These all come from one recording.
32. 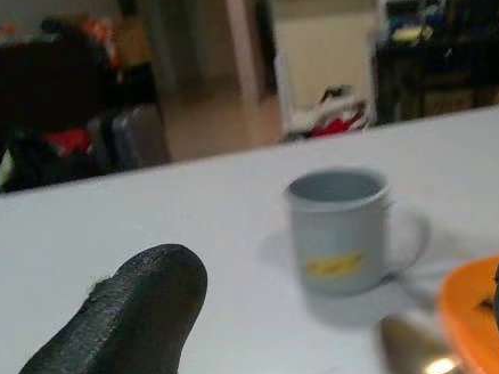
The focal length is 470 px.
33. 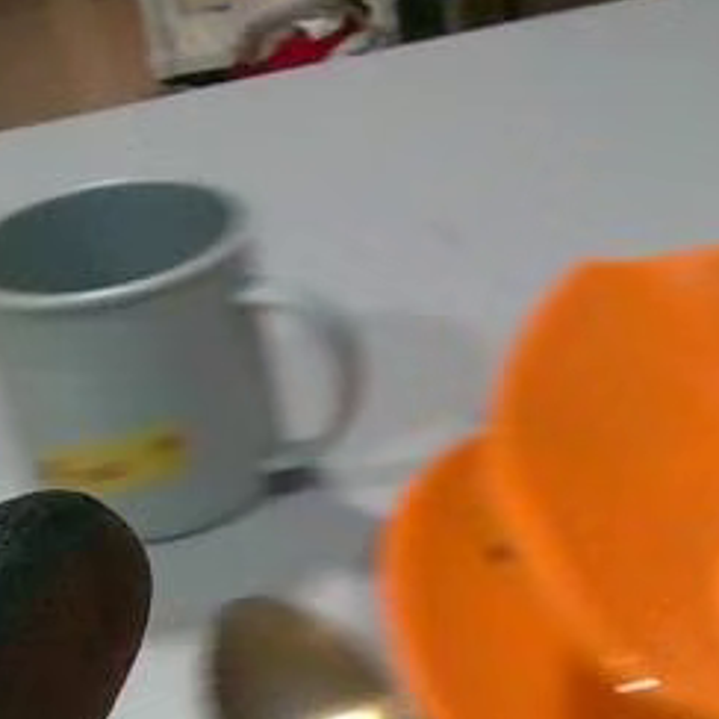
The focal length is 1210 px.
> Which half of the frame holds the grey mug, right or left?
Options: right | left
left
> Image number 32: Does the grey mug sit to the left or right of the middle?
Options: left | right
right
